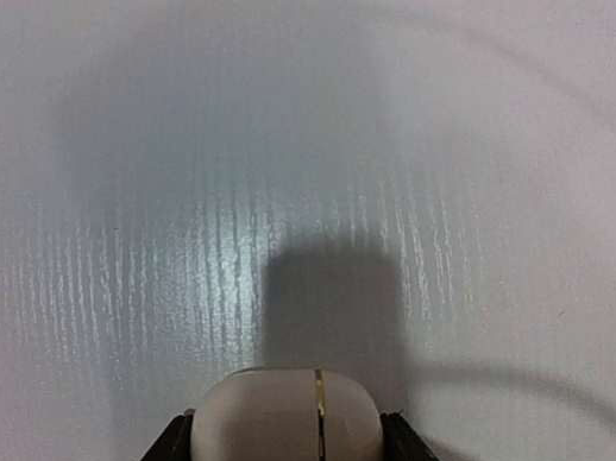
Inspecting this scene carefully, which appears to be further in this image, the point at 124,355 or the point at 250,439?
the point at 124,355

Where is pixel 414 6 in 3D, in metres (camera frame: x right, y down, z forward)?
(0.038, -0.077, 0.122)

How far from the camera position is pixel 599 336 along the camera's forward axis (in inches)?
4.21

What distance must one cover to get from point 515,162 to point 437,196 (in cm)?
3.1

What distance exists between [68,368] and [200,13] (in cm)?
11.7

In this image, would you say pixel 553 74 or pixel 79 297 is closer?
pixel 79 297

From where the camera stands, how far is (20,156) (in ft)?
0.344

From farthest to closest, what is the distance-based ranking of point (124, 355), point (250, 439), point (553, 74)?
point (553, 74) → point (124, 355) → point (250, 439)

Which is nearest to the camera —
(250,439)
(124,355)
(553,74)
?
(250,439)

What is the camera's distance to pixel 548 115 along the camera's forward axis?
0.389 feet

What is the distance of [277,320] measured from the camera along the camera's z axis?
0.335ft

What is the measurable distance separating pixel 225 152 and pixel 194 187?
0.013 metres

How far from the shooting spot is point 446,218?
0.110 metres

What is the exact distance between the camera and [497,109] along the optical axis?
117 millimetres

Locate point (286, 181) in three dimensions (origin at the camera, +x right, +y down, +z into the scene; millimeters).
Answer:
(-6, -13, 108)

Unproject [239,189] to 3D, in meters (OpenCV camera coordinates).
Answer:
(-0.018, -0.011, 0.107)

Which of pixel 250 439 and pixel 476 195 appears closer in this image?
pixel 250 439

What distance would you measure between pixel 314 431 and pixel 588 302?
9.6 centimetres

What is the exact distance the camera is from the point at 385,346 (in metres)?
0.103

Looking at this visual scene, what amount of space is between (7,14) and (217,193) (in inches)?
4.74

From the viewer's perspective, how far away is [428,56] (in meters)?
0.119

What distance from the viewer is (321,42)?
0.383ft

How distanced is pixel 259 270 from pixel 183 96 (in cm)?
5.5
